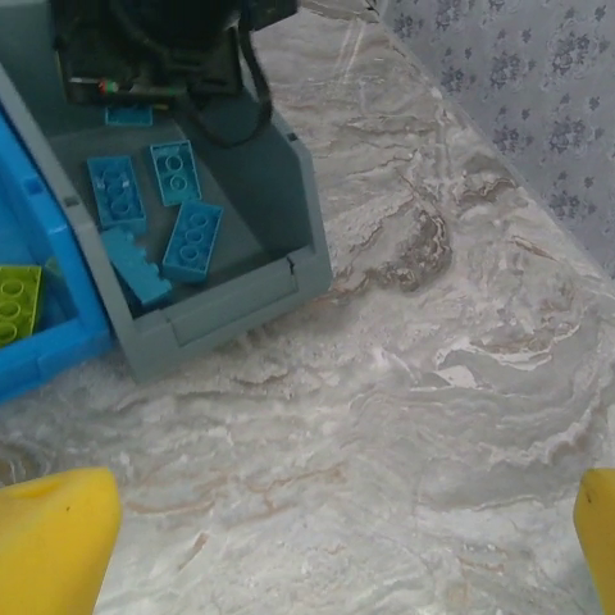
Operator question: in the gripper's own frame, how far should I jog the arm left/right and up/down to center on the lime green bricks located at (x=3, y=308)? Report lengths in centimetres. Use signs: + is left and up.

[22, -6]

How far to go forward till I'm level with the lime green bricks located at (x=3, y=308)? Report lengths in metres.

0.21

